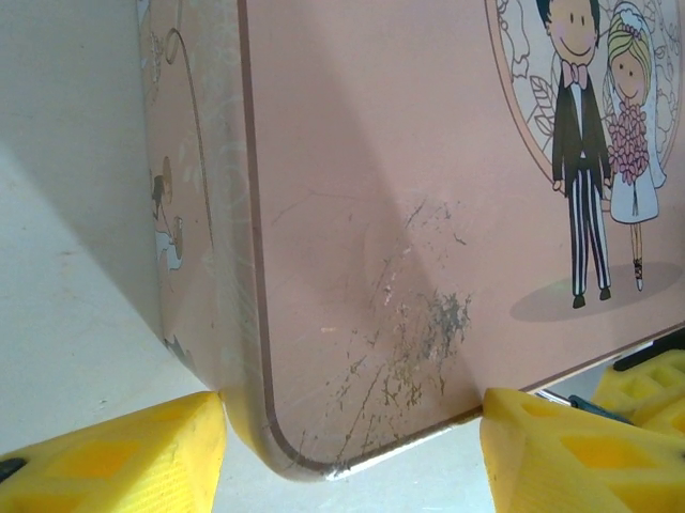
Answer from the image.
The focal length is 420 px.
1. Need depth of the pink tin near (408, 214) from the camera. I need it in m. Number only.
0.093
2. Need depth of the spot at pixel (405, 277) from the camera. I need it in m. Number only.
0.093
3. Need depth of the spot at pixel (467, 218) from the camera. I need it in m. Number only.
0.102
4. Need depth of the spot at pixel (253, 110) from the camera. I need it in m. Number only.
0.074
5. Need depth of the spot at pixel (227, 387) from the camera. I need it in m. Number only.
0.084
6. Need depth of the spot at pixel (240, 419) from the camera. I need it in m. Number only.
0.080
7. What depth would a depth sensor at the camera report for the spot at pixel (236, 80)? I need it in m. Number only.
0.073
